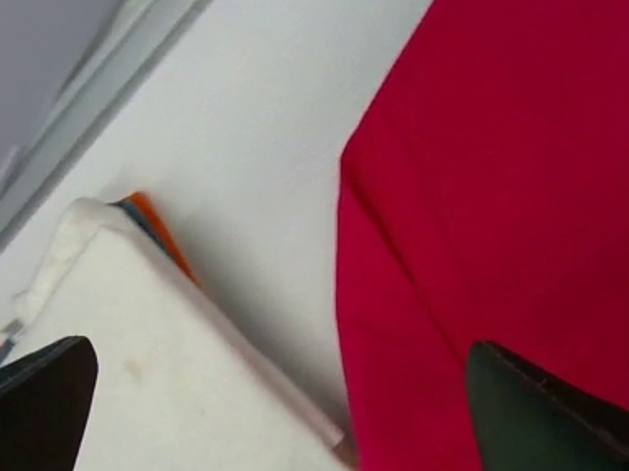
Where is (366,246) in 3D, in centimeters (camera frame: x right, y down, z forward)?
(2.9, 0.6, 36.4)

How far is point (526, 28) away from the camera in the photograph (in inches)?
13.37

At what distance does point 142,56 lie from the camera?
456mm

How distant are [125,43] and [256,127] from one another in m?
0.127

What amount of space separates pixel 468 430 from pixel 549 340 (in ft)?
0.216

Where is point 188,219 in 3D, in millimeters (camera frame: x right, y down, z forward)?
(-85, -10, 436)

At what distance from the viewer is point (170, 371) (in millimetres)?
355

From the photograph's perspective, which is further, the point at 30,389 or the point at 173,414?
the point at 173,414

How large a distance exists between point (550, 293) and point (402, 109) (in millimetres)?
127

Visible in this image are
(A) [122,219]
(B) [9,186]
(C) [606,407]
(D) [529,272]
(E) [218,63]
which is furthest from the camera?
(B) [9,186]

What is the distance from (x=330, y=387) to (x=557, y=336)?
0.135 m

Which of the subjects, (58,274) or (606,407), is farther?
(58,274)

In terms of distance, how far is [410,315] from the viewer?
0.357m

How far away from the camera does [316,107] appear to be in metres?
0.396

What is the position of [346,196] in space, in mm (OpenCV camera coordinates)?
(18, -21, 369)

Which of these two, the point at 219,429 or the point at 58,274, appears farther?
the point at 58,274

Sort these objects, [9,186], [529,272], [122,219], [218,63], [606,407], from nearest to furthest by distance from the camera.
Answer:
[606,407]
[529,272]
[122,219]
[218,63]
[9,186]

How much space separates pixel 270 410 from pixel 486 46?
0.224 m

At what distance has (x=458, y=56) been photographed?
0.353 m

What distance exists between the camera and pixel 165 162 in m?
0.445

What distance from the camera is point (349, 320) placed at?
0.360 metres

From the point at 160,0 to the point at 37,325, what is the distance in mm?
234

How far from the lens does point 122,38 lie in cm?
45.9
